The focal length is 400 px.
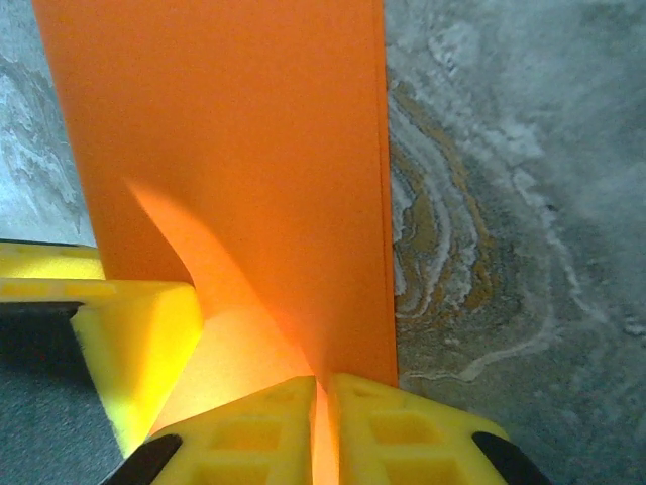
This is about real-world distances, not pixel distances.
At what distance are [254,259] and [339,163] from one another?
35mm

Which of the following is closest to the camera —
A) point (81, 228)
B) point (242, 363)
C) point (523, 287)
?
point (523, 287)

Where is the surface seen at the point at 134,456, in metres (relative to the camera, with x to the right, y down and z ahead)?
(-0.028, 0.032, 0.059)

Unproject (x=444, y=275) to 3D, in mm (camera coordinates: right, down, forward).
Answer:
(20, 5, 65)

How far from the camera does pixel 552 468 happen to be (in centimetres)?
6.3

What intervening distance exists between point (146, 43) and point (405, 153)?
0.231 feet

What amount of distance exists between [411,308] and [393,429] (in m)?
0.022

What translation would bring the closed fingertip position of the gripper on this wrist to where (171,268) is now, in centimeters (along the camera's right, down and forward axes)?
(-4.6, -2.8, 2.1)

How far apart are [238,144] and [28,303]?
2.01 inches

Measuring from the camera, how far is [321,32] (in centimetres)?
6.5

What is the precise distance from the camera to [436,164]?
0.060 metres

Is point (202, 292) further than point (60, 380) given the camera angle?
Yes

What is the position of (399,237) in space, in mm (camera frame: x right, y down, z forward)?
(13, -1, 69)

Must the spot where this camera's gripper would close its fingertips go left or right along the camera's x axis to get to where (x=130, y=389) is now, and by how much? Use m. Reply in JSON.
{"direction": "left", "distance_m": 0.042}

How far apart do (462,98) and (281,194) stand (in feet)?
0.133

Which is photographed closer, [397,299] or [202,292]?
[397,299]

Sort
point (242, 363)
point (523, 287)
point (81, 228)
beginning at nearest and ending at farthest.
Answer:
point (523, 287) → point (242, 363) → point (81, 228)

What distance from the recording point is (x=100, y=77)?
104mm

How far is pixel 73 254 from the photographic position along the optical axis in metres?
0.124

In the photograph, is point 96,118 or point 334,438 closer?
point 334,438

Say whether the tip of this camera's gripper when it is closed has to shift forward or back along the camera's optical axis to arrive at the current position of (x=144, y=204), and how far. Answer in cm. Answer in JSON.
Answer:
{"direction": "forward", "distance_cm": 1.8}

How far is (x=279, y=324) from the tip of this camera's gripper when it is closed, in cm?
2.0

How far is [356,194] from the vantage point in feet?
0.233

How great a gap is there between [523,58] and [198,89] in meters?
0.067

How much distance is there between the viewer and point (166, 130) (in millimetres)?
98

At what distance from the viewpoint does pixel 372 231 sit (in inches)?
2.81

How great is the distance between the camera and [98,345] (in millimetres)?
77
